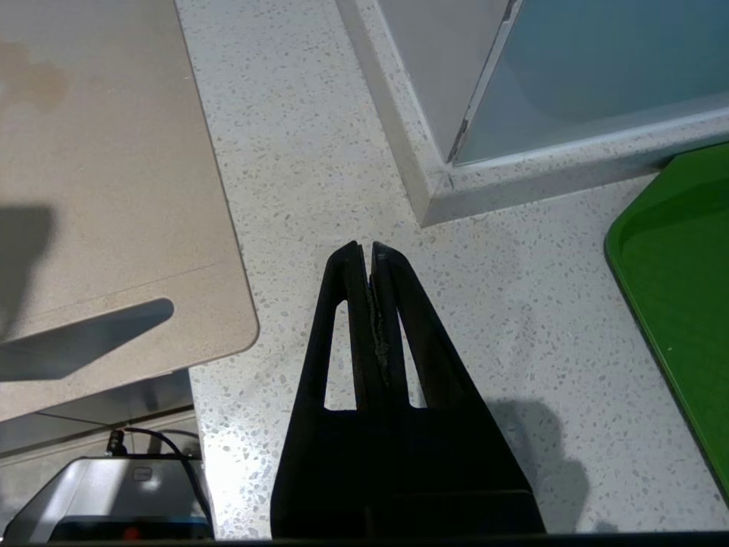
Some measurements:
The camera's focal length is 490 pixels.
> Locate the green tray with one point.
(721,319)
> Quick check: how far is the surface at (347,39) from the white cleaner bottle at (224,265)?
I can't see the white cleaner bottle here.
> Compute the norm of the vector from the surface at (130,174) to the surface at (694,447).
406 millimetres
